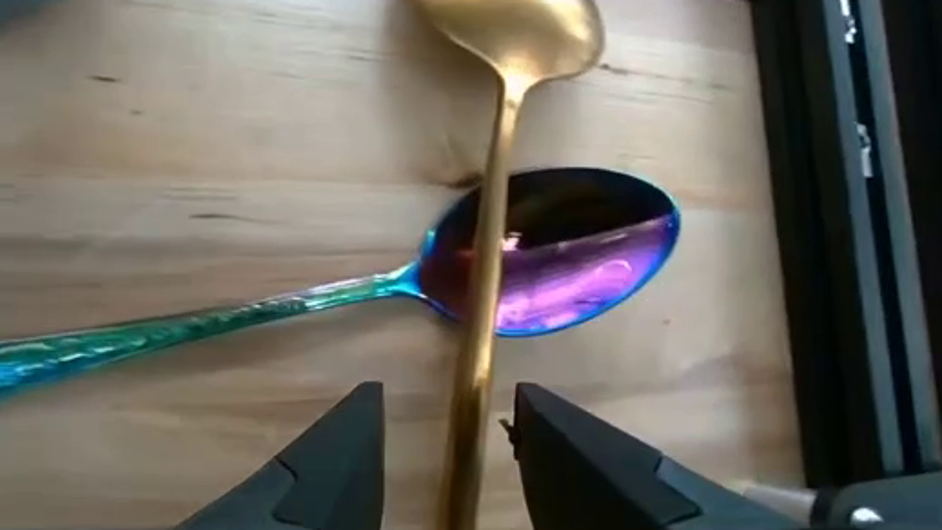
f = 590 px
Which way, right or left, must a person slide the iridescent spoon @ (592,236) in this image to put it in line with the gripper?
left
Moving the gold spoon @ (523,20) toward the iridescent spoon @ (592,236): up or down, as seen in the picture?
down
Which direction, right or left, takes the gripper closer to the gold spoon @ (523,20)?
right
